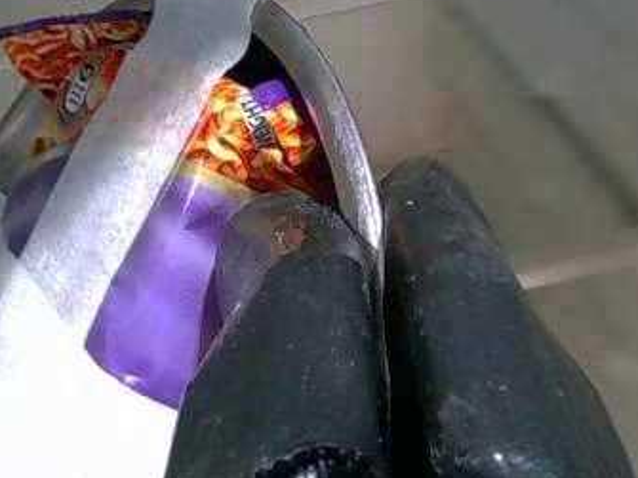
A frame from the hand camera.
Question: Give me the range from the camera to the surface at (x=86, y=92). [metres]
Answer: 0.150 metres

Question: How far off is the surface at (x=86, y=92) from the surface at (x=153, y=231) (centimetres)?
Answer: 4.4 centimetres

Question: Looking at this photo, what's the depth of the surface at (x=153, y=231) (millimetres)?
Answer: 123 millimetres

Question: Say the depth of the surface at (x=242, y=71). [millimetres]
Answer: 125 millimetres

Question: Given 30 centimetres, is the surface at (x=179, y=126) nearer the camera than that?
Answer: yes

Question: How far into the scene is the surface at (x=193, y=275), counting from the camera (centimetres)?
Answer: 12.1 centimetres

